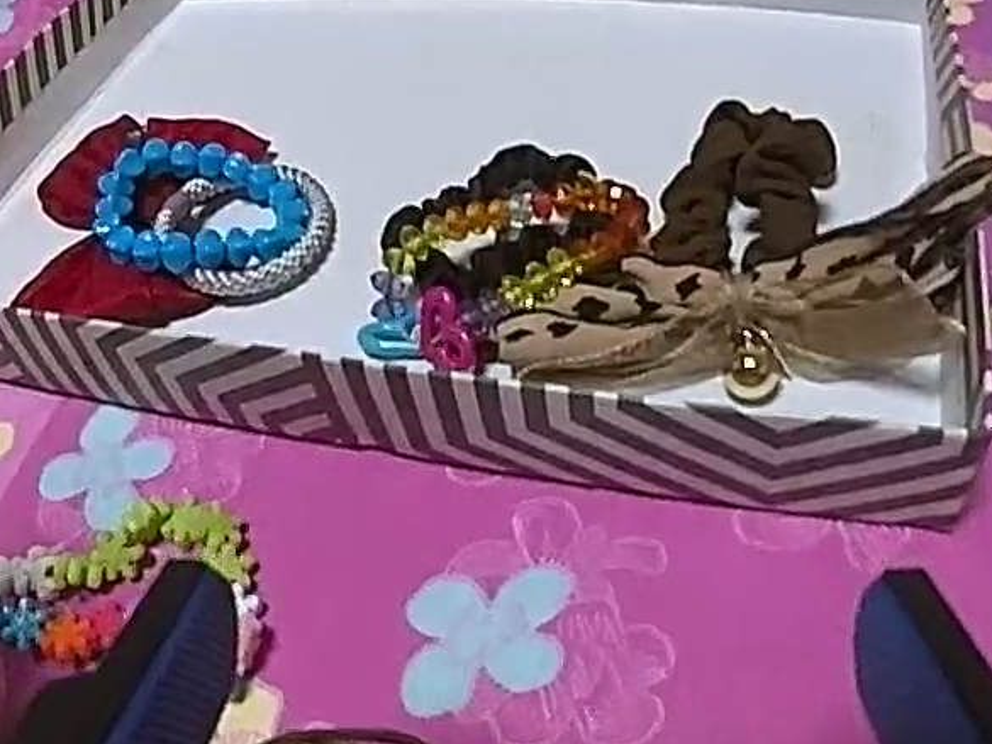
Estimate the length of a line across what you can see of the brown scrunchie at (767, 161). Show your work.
Actual size ≈ 4.1 cm
Opposite edges: (676, 173), (818, 214)
Apparent size = √((818 − 676)² + (214 − 173)²) = 148 px
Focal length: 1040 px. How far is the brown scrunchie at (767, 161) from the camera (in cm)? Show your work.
Depth = focal length × actual size / apparent size = 1040 × 4.1 / 148 = 28.8 cm
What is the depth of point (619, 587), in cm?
21.4
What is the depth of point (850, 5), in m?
0.36
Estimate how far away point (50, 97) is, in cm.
35.8
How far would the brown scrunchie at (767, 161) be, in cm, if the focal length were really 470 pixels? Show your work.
Depth = focal length × actual size / apparent size = 470 × 4.1 / 148 = 13.0 cm
